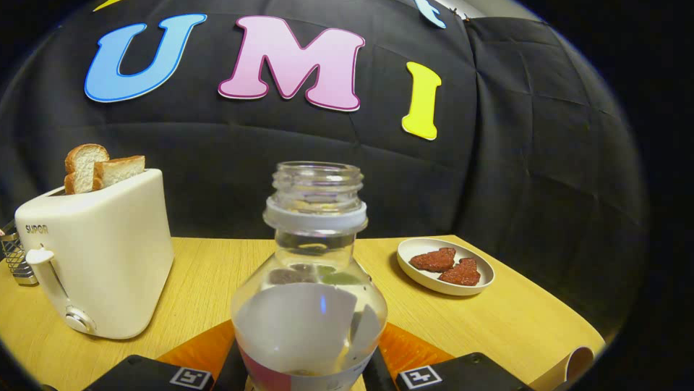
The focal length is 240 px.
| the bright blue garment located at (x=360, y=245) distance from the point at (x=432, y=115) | No bright blue garment visible |
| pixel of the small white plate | (x=418, y=274) |
